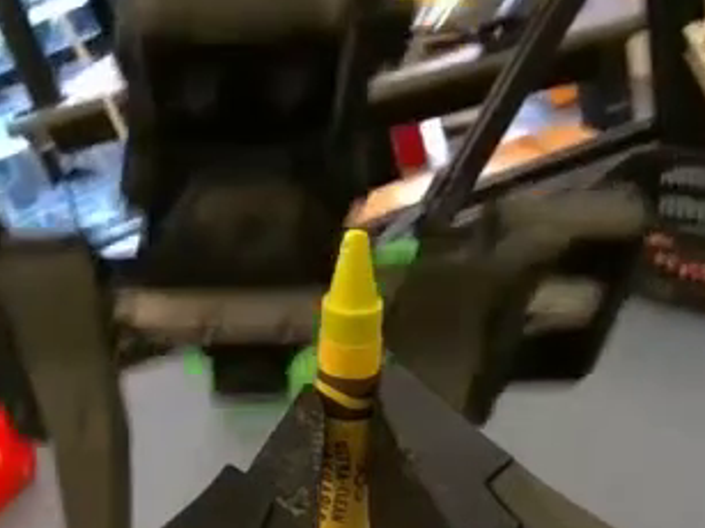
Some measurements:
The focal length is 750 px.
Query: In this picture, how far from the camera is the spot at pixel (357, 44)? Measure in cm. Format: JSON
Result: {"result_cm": 15.6}
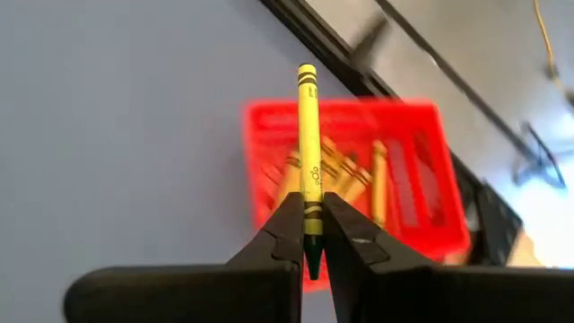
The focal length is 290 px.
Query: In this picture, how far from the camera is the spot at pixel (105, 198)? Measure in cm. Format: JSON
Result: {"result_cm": 19.1}
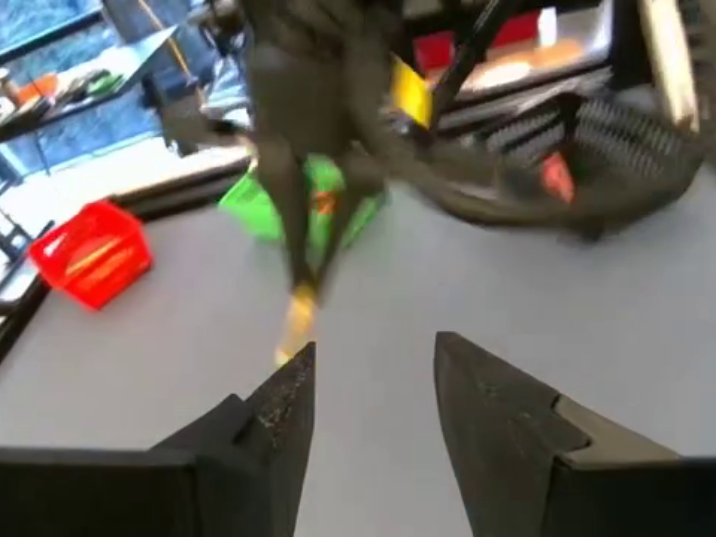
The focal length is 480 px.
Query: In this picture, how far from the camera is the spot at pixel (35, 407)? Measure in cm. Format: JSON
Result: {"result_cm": 44.2}
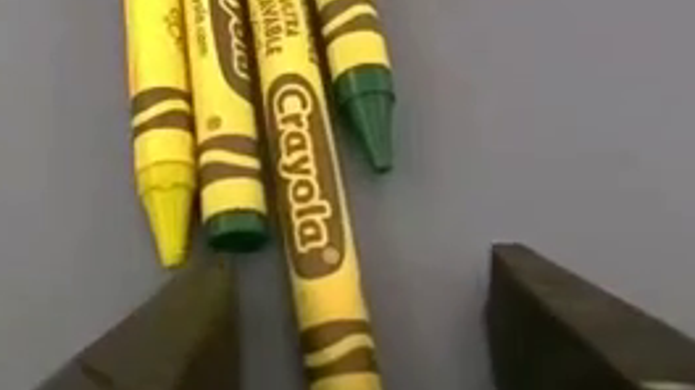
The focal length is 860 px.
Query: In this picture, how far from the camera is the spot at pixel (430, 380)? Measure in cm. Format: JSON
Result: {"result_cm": 10.8}
